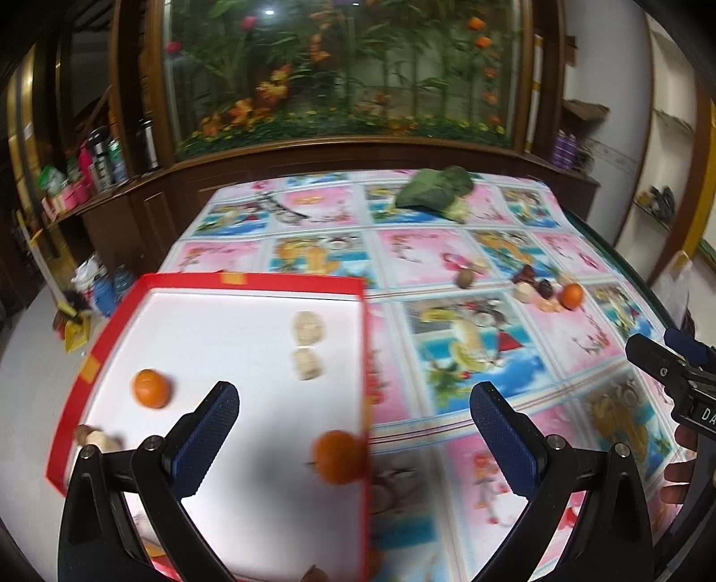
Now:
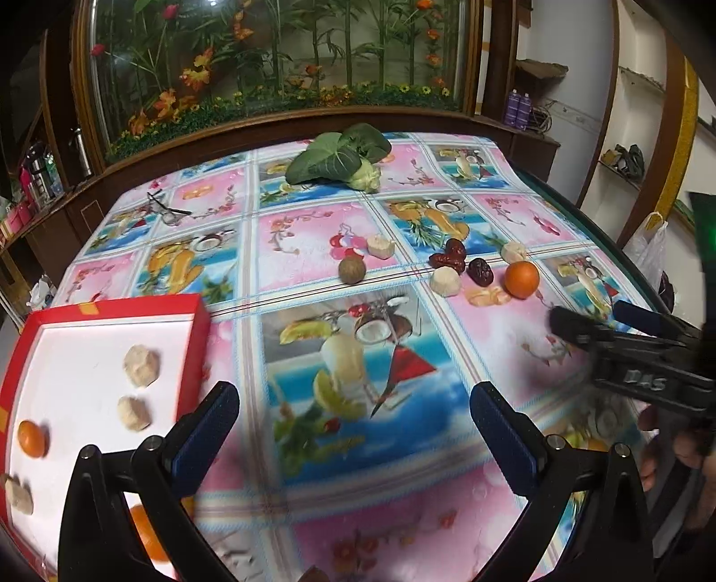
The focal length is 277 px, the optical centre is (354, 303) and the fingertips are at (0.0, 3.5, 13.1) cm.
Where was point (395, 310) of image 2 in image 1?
[494, 308]
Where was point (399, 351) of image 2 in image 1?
[500, 333]
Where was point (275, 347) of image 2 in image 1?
[418, 324]
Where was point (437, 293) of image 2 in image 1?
[519, 300]
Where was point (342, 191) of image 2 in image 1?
[438, 219]
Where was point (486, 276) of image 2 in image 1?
[549, 292]
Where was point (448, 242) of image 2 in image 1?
[525, 267]
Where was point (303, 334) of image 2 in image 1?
[436, 317]
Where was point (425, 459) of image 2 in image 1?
[523, 398]
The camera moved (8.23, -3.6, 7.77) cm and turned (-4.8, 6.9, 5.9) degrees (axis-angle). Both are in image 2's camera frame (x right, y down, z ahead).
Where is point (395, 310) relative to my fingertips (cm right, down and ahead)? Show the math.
Match in image 1: (494, 308)
Lens distortion: too large to triangulate
Depth by eye ≈ 19.8 cm
Right of the camera = (x - centre x) · depth / focal length = (395 - 354) · 19.8 / 277 = 2.9 cm
Down from the camera = (y - centre y) · depth / focal length = (310 - 303) · 19.8 / 277 = 0.5 cm
Offset = (right, down, depth) - fingertips = (2.9, 0.5, 19.8) - (0.0, 3.5, 13.1) = (2.9, -3.0, 6.7) cm
Between the fingers? no
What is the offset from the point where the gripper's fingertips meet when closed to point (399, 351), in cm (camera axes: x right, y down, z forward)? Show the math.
Match in image 1: (500, 333)
Lens distortion: too large to triangulate
Depth by eye ≈ 17.6 cm
Right of the camera = (x - centre x) · depth / focal length = (399 - 354) · 17.6 / 277 = 2.9 cm
Down from the camera = (y - centre y) · depth / focal length = (351 - 303) · 17.6 / 277 = 3.0 cm
Offset = (right, down, depth) - fingertips = (2.9, 3.0, 17.6) - (0.0, 3.5, 13.1) = (2.9, -0.5, 4.5) cm
Between the fingers? no
